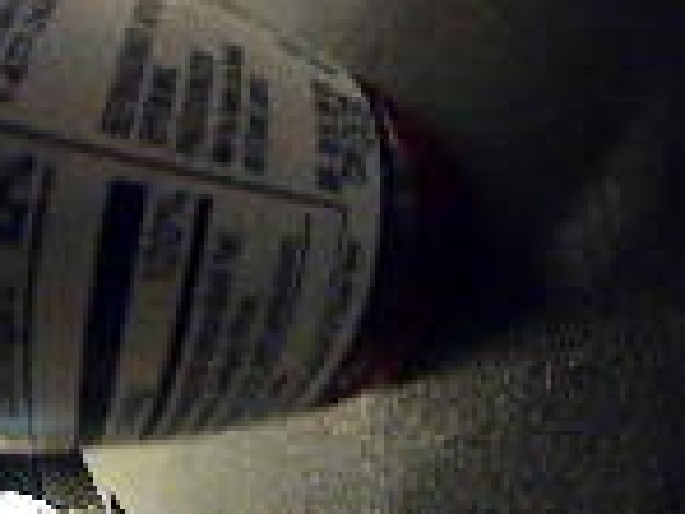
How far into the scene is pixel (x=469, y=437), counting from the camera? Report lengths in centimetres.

5.7

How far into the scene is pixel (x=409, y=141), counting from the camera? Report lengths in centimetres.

5.5

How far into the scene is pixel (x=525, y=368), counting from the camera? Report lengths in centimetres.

5.2

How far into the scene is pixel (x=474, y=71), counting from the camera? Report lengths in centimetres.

5.9

